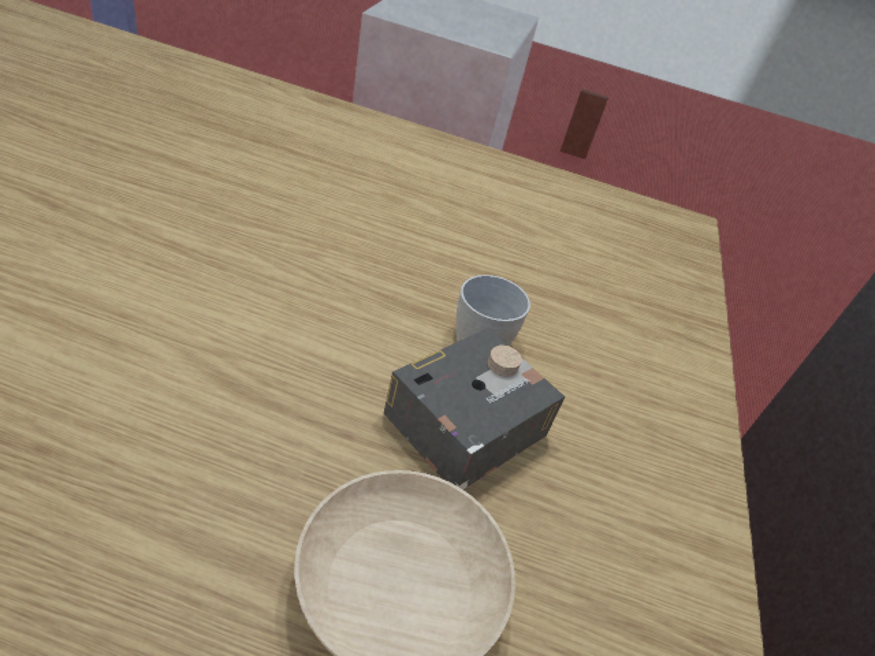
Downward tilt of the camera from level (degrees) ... 41
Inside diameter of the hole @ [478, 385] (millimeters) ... 13
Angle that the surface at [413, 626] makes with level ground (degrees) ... 0
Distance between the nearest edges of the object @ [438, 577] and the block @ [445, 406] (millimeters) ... 17
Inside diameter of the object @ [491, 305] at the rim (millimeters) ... 66
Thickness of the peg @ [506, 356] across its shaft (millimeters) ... 28
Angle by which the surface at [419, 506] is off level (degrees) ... 44
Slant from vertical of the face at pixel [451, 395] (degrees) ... 90
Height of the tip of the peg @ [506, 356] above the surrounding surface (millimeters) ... 11
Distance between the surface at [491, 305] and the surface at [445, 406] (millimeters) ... 187
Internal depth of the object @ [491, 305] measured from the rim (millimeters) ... 57
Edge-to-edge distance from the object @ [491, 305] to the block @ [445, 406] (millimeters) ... 7
